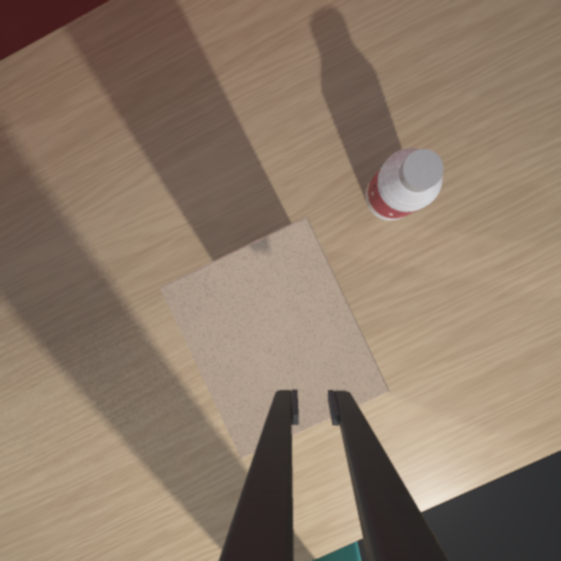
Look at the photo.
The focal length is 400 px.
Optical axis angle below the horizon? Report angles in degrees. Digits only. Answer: 87
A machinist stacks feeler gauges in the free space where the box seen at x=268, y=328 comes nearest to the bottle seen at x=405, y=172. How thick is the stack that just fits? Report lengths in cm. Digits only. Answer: 8
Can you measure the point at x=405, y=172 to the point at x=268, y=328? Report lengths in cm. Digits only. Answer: 18
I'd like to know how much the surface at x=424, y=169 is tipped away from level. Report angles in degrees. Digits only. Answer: 0
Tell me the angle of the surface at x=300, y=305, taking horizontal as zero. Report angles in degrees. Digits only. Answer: 0
